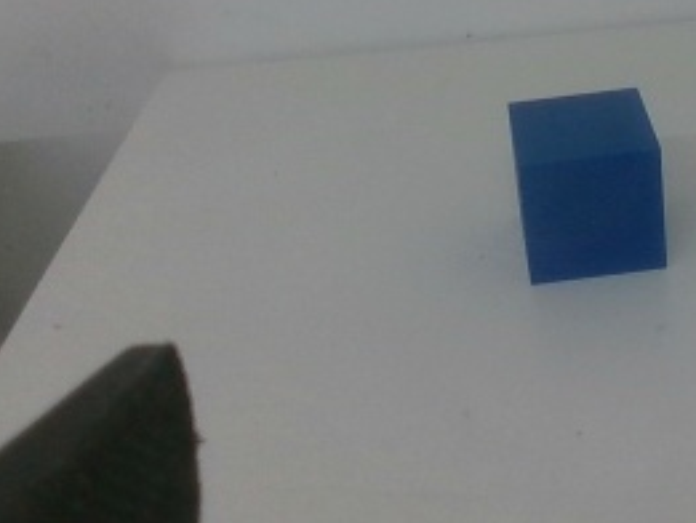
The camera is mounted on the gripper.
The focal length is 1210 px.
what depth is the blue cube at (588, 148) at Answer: Around 416 mm.
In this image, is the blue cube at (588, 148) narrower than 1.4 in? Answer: Nope
